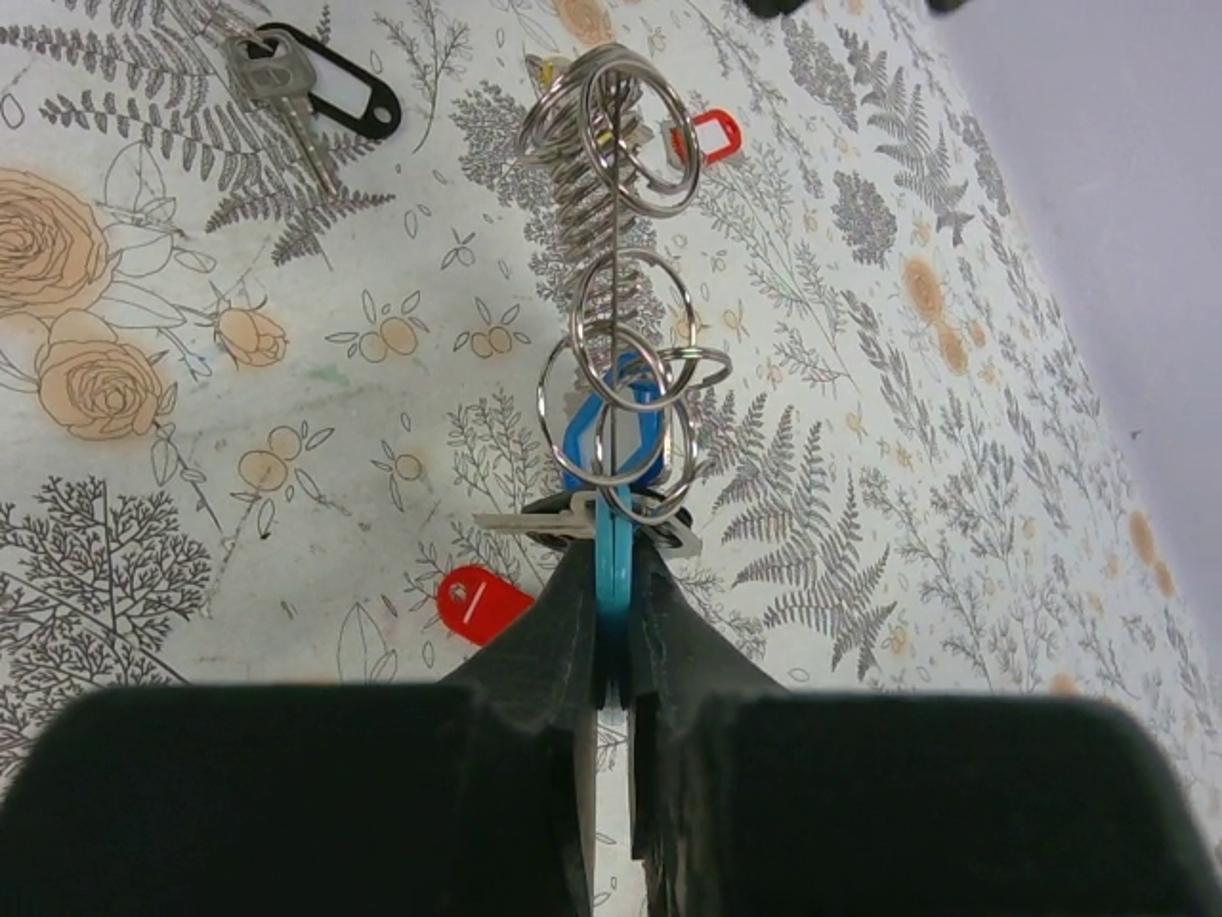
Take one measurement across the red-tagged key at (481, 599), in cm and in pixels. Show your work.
Real size ≈ 2.1 cm
Endpoints: (459, 633), (497, 576)
Size in pixels = √((497 - 459)² + (633 - 576)²) = 69 px
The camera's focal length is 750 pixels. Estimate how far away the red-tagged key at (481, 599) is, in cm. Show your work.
Depth = focal length · real size / size in pixels = 750 · 2.1 / 69 = 22.8 cm
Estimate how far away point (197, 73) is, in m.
0.22
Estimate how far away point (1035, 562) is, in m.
0.46
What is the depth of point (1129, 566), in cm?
53.7
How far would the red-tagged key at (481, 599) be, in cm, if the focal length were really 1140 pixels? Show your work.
Depth = focal length · real size / size in pixels = 1140 · 2.1 / 69 = 34.7 cm
